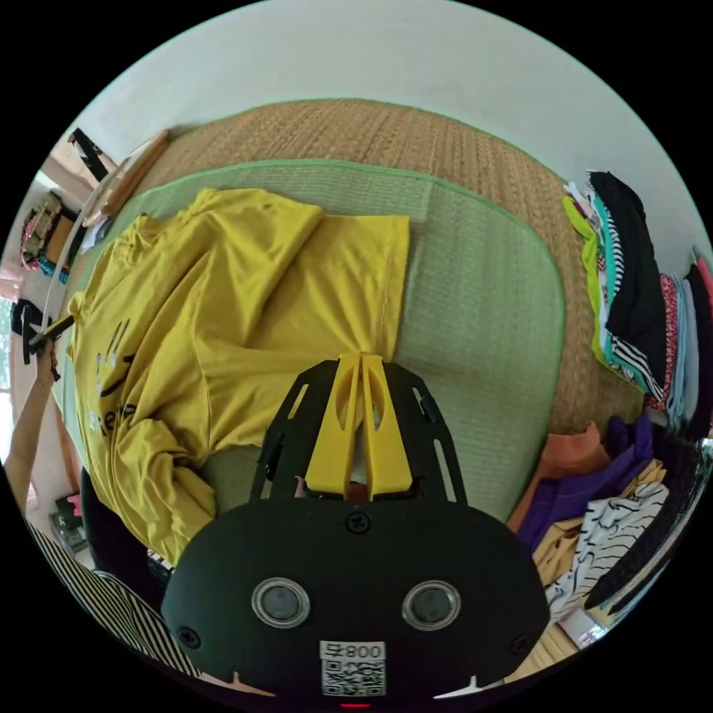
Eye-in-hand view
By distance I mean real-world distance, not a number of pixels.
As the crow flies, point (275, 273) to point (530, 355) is 29.7 centimeters.
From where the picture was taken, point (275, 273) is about 18.9 centimeters away.
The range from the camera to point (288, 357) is 19.0 centimeters.
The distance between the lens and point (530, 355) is 19.4 centimeters.
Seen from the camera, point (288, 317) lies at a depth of 19.7 centimeters.
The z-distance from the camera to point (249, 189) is 20.7 centimeters.
